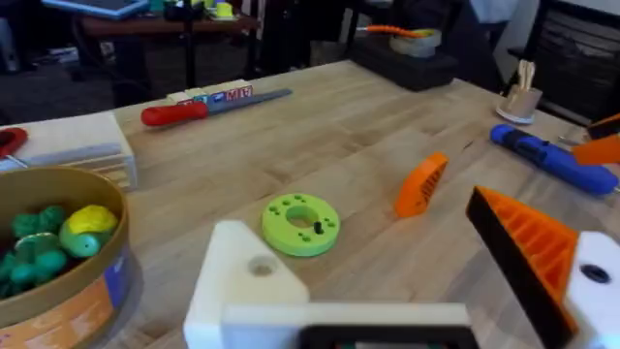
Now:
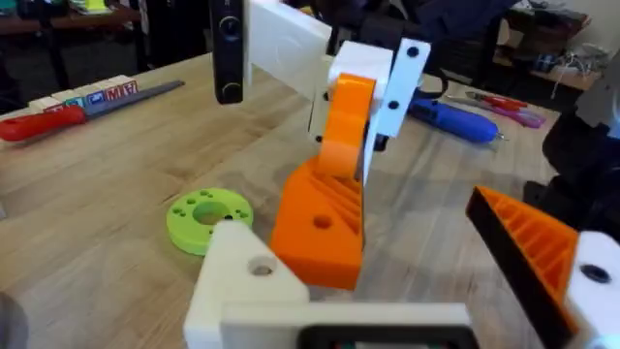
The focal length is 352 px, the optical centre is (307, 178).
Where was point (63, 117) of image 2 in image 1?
[190, 111]
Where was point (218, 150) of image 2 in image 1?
[314, 159]
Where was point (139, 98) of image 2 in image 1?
[252, 101]
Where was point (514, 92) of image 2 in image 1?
out of view
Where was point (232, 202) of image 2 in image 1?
[322, 210]
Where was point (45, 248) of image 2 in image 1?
[164, 220]
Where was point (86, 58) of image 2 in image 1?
[205, 57]
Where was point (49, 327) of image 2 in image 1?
[160, 287]
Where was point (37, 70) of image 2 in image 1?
[165, 63]
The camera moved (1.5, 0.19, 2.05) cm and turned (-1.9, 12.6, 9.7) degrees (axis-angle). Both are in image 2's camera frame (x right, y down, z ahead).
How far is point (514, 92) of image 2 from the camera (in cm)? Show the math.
In image 1: out of view, so can't triangulate
Estimated depth ≈ 160.1 cm
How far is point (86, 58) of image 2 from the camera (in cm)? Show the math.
In image 1: (205, 57)
Lens distortion: small
With the camera's turn undone = (205, 57) rotated by (1.9, -12.6, -9.7) degrees = (89, 59)
Disparity in x = 89 - 86 = 3 px, too small to triangulate
Estimated depth ≈ 286.8 cm
